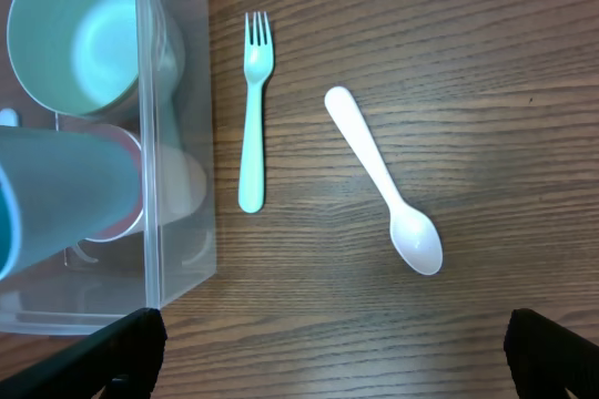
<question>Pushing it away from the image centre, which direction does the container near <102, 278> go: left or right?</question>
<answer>left</answer>
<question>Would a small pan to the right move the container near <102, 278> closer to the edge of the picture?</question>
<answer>yes</answer>
